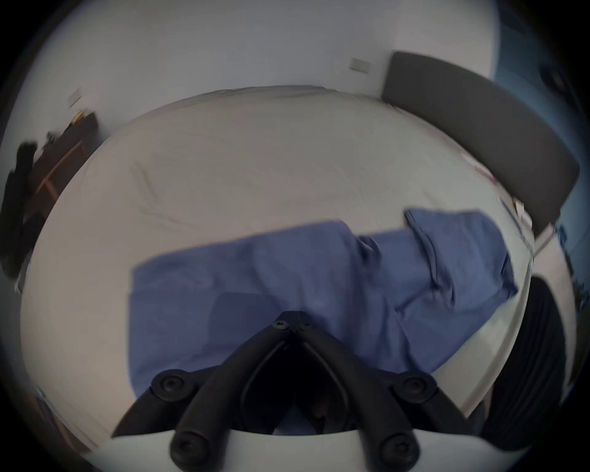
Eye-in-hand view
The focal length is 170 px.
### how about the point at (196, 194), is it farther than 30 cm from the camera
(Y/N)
N

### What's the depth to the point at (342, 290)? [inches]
about 5.1 in

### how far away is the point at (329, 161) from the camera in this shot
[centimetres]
about 25.6 cm

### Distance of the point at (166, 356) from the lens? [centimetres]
about 8.9 cm

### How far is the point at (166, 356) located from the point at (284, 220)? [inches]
about 6.6 in

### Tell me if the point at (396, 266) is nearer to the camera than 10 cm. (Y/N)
N

